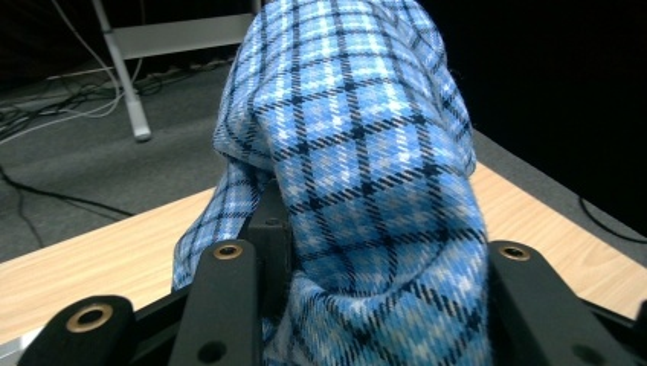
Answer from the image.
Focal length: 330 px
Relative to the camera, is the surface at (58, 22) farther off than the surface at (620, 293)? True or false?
true

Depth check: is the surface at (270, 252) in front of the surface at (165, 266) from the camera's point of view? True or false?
true

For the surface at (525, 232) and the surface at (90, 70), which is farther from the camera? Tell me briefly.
The surface at (90, 70), by depth.

